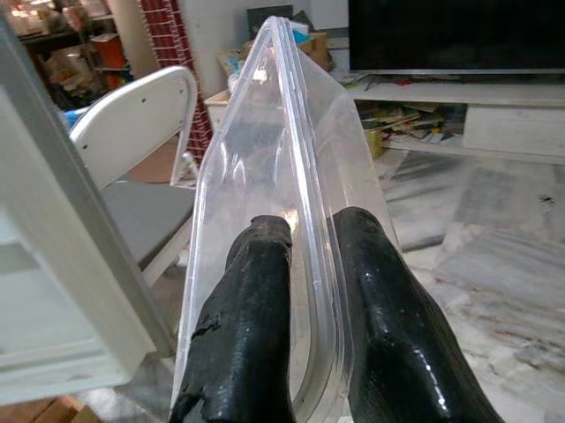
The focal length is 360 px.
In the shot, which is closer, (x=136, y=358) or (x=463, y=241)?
(x=136, y=358)

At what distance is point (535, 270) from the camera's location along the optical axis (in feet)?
3.550

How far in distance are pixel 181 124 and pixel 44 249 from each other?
48.1 centimetres

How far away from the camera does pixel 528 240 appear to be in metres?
1.188

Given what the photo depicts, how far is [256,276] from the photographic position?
6.7 cm

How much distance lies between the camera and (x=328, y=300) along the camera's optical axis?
79 millimetres

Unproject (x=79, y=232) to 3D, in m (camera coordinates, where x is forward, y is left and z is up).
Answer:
(0.524, 0.299, -0.036)

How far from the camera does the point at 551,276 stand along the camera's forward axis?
1052 millimetres

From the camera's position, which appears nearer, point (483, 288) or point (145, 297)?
point (145, 297)

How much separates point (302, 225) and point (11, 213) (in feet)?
1.578

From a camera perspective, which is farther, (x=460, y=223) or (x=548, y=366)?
(x=460, y=223)

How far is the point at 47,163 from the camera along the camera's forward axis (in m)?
0.479

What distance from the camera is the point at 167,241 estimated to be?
81.1cm

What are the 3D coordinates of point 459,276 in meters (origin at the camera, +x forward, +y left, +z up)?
(1.102, -0.541, -0.212)

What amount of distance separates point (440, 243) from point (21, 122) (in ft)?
3.929

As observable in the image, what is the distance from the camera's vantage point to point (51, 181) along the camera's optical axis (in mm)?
486

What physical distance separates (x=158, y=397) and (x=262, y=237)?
1.021 m

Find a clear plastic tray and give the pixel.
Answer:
(265, 159)
